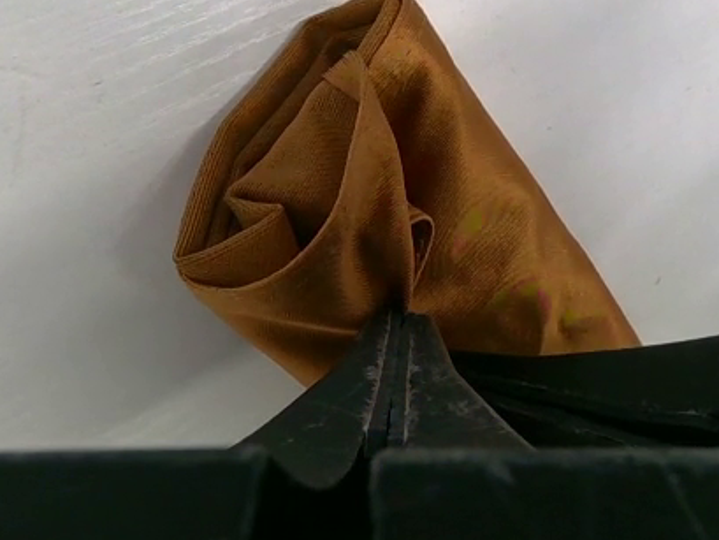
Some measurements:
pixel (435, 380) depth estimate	10 centimeters
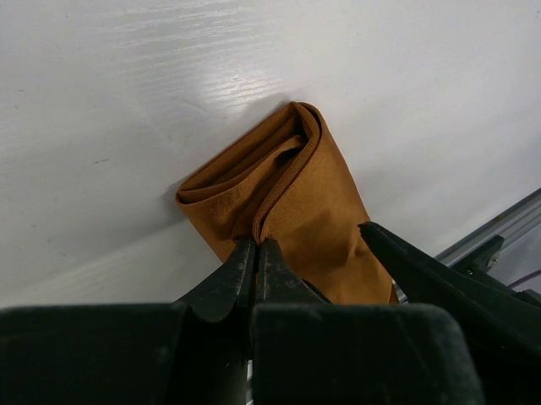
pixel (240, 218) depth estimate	15 centimeters
